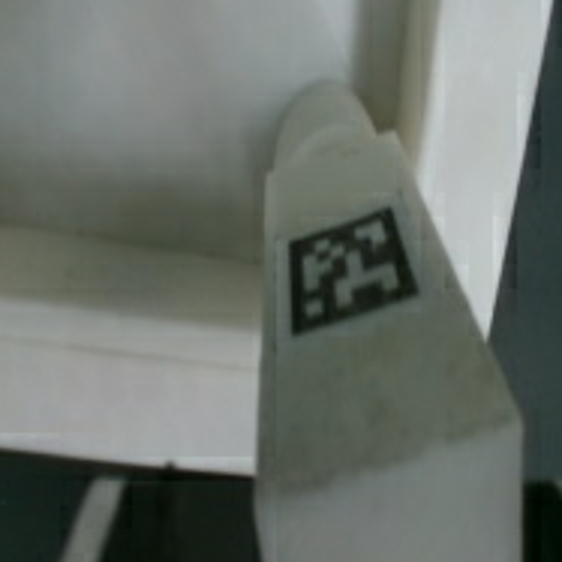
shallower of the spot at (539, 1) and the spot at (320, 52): The spot at (539, 1)
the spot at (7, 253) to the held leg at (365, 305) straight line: 11.1 centimeters
